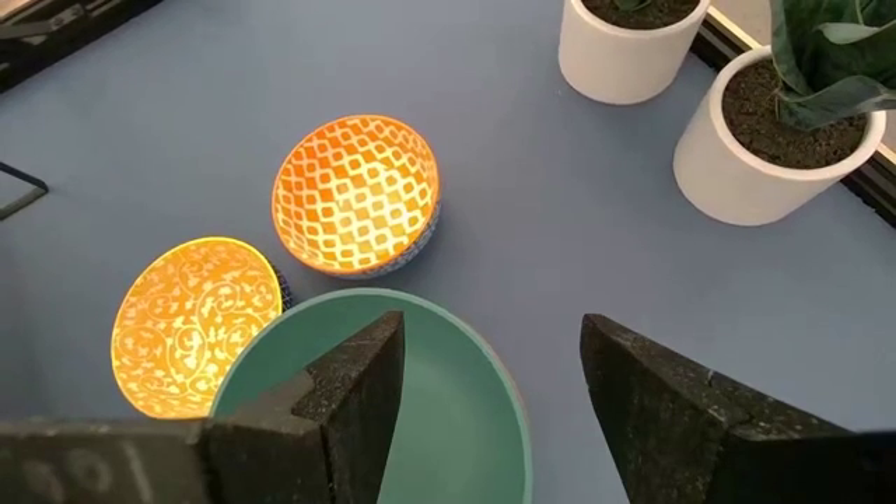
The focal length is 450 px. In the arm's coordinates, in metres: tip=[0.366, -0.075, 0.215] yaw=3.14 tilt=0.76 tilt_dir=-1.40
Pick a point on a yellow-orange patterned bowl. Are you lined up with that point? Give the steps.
Yellow-orange patterned bowl: at (356, 184)
Spot straight below the gripper: (510, 375)
Gap right in the picture ~ -0.121 m
Gap up in the picture ~ 0.167 m
Picture right, in the arm's axes = (cos(yaw), sin(yaw)) = (cos(3.14), sin(3.14)) = (-1.000, 0.002)
Picture up, in the arm's axes = (-sin(yaw), cos(yaw)) = (-0.002, -1.000)
Move = gap right * picture right + gap up * picture up = -0.121 * (-1.000, 0.002) + 0.167 * (-0.002, -1.000) = (0.121, -0.167) m
New position = tip + move = (0.366, -0.075) + (0.121, -0.167) = (0.487, -0.242) m
Length of the move = sqrt(0.121**2 + (-0.167)**2) = 0.206 m
Lined up (within 0.02 m)? 0.206 >= 0.02, so no
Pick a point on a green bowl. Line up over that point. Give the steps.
Green bowl: at (462, 447)
Spot straight below the gripper: (510, 375)
Gap right in the picture ~ -0.028 m
Gap up in the picture ~ -0.029 m
Picture right, in the arm's axes = (cos(yaw), sin(yaw)) = (cos(3.14), sin(3.14)) = (-1.000, 0.002)
Picture up, in the arm's axes = (-sin(yaw), cos(yaw)) = (-0.002, -1.000)
Move = gap right * picture right + gap up * picture up = -0.028 * (-1.000, 0.002) + (-0.029) * (-0.002, -1.000) = (0.028, 0.029) m
New position = tip + move = (0.366, -0.075) + (0.028, 0.029) = (0.394, -0.046) m
Length of the move = sqrt(0.028**2 + 0.029**2) = 0.040 m
Already lined up (within 0.02 m)? 0.040 >= 0.02, so no
